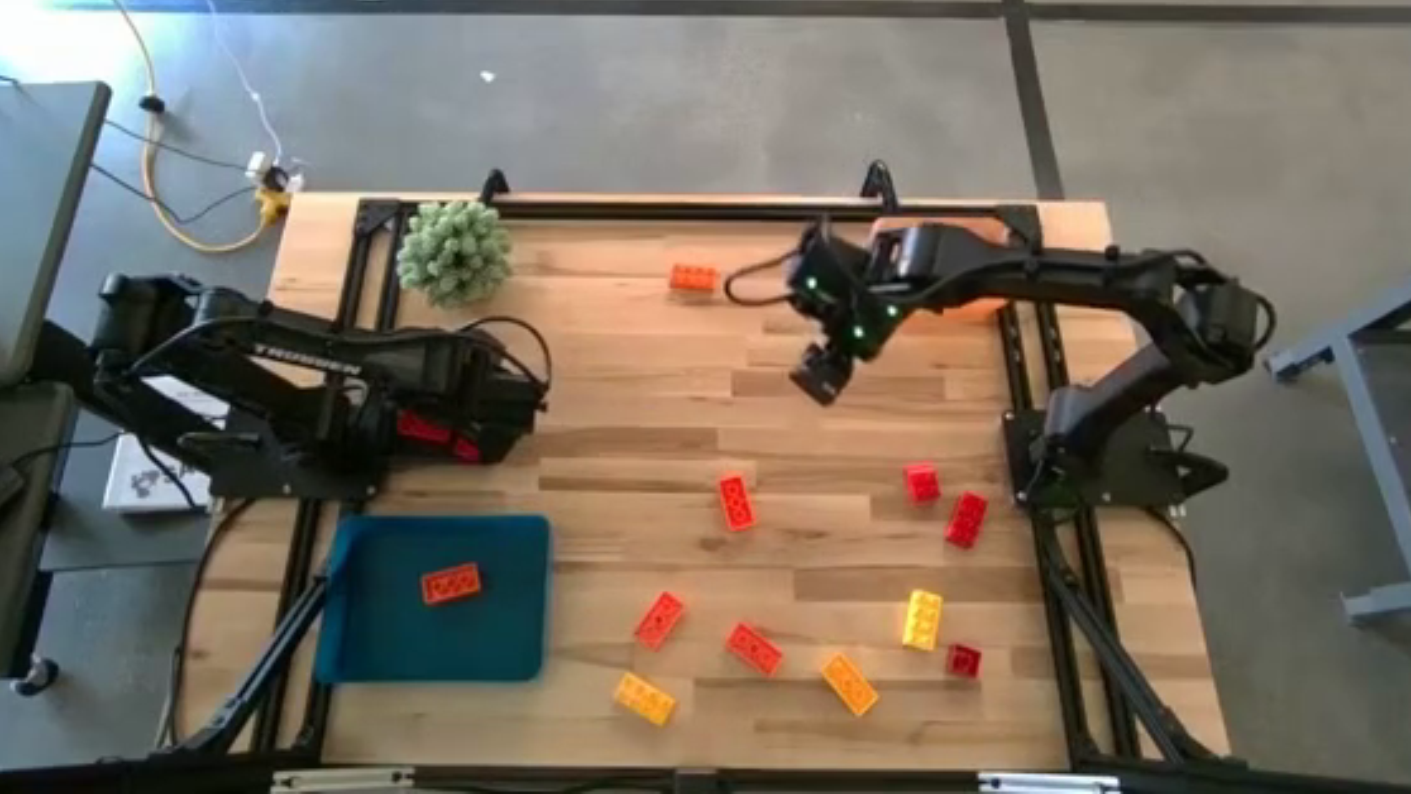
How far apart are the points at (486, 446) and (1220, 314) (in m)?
0.741
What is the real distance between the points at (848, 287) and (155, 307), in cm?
62.9
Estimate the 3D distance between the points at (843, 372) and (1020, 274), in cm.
22.4
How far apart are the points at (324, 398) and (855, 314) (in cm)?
59.2
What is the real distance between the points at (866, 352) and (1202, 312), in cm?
31.3
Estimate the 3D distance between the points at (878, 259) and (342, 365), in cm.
50.9
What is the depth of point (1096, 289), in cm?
67.2
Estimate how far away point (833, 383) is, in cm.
85.7
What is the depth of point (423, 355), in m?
0.761
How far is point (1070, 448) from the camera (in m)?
0.909
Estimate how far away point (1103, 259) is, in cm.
68.2
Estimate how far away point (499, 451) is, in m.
0.938
